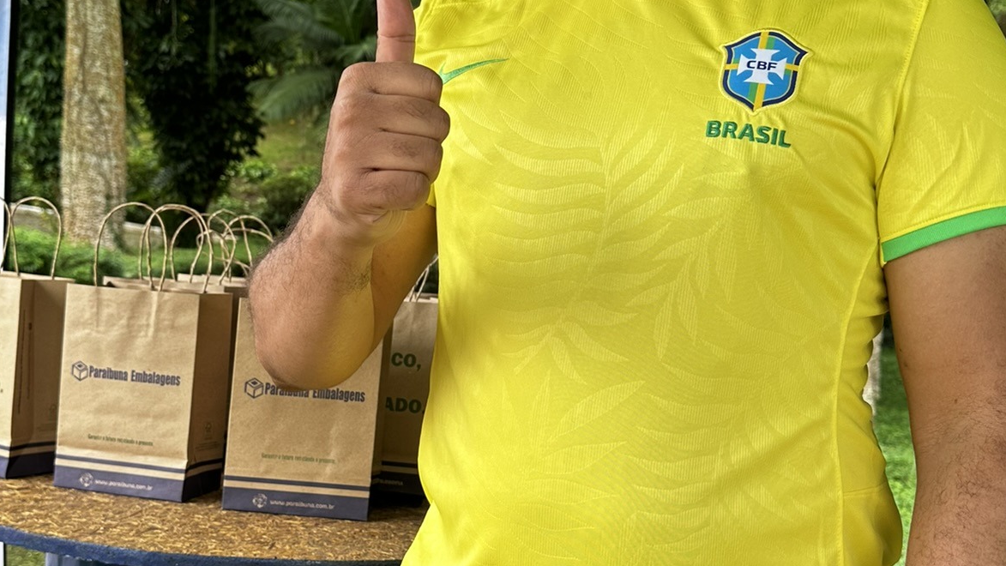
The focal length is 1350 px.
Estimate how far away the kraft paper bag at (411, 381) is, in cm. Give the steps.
Endpoints: (416, 296), (397, 492)
Actual size ~ 33.5 cm
Apparent size = sqrt((416 - 397)**2 + (492 - 296)**2) = 197 px
Distance = focal length * actual size / apparent size = 1350 * 33.5 / 197 = 229.6 cm
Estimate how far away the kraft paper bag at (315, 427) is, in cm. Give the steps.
Endpoints: (246, 298), (227, 509)
Actual size ~ 33.5 cm
Apparent size = sqrt((246 - 227)**2 + (509 - 298)**2) = 212 px
Distance = focal length * actual size / apparent size = 1350 * 33.5 / 212 = 213.3 cm
